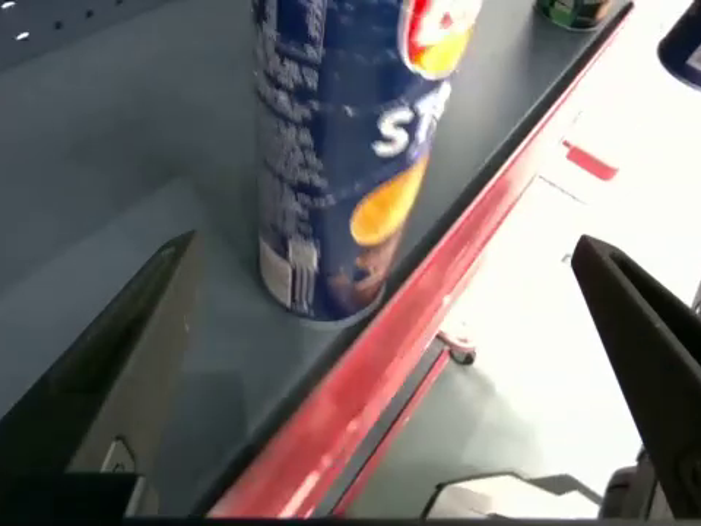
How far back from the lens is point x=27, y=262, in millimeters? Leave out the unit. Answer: 241
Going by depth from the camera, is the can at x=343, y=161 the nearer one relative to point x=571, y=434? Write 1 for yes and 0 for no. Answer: 1
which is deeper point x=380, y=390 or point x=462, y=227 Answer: point x=462, y=227
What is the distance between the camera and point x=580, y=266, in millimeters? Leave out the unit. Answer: 125
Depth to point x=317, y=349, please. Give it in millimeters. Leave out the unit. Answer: 229
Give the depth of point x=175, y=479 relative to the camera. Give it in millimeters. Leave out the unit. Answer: 190
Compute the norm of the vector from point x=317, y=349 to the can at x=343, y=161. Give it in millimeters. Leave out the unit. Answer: 105
